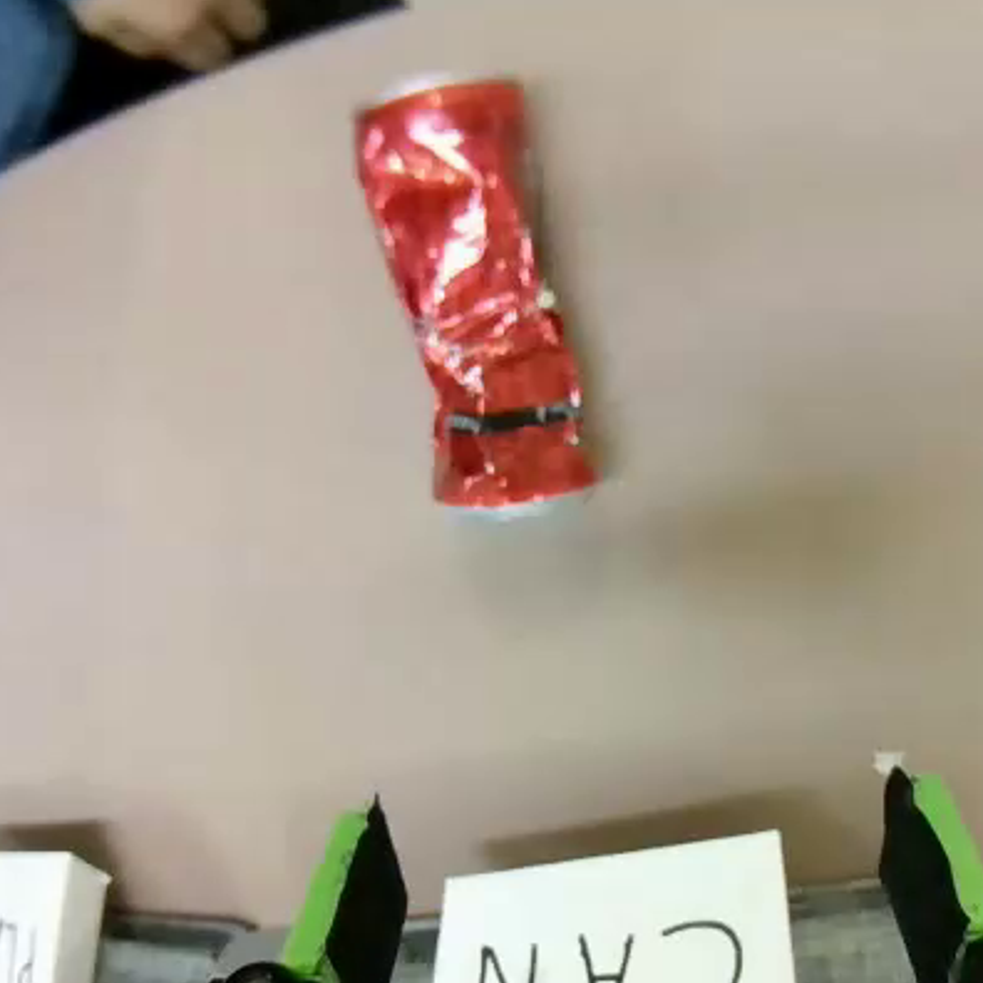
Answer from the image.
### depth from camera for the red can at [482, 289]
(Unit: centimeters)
The red can at [482, 289] sits about 23.5 cm away.

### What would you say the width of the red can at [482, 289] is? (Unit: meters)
Approximately 0.039 m.

